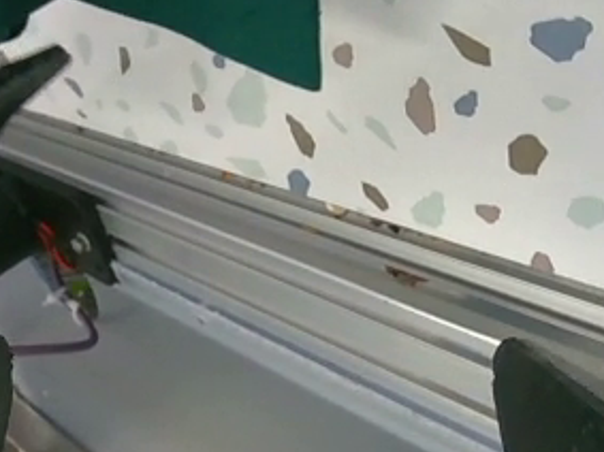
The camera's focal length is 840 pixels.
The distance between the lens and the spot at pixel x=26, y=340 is 80 centimetres.
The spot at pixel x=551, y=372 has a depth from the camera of 13 centimetres.
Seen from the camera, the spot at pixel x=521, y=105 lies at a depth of 25 centimetres.
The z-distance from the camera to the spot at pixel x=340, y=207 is 34 centimetres.
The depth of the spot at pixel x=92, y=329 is 64 centimetres.
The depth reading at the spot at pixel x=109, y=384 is 72 centimetres.
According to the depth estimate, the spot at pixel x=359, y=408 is 42 centimetres from the camera.
